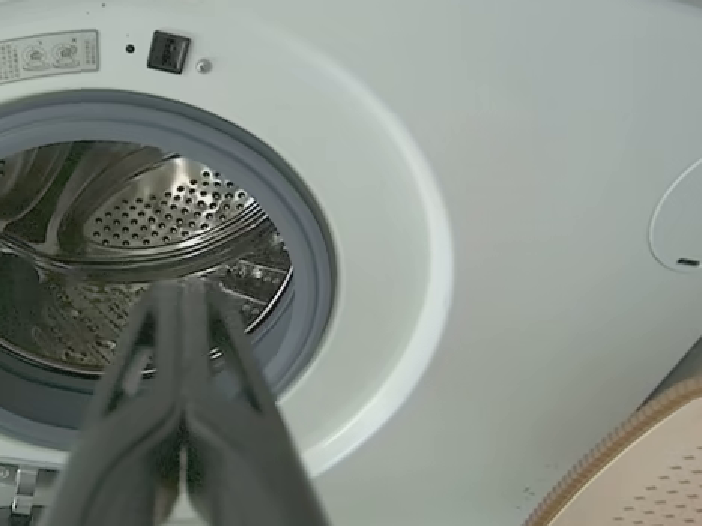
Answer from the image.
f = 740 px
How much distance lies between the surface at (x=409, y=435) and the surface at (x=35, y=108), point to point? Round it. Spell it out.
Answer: Forty centimetres
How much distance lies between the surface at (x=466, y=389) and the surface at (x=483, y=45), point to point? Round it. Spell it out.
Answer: Twenty-nine centimetres
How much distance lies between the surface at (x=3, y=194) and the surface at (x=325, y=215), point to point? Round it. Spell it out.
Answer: Fifty-one centimetres
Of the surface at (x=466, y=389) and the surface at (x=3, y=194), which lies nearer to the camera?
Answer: The surface at (x=466, y=389)
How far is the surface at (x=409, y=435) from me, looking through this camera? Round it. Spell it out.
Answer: Sixty-five centimetres
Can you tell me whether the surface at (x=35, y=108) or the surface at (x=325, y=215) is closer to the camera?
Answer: The surface at (x=35, y=108)
